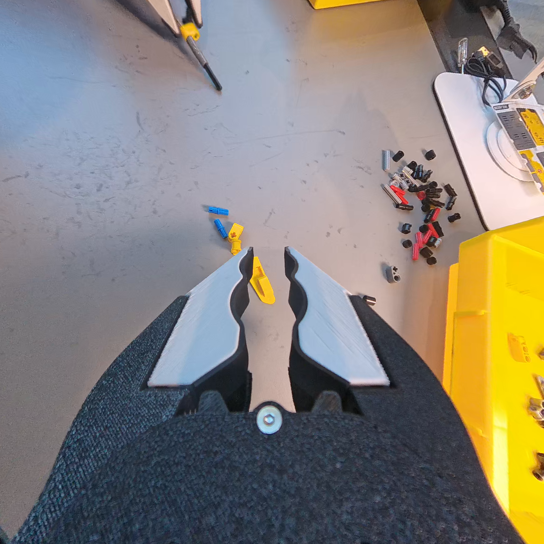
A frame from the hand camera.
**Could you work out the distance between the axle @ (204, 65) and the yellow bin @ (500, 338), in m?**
approx. 0.319 meters

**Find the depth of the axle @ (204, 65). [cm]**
approx. 20.5 centimeters

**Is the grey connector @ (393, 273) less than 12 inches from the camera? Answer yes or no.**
yes

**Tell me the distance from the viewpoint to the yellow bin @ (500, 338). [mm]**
approx. 153 millimeters

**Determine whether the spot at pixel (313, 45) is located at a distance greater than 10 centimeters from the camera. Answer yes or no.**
yes

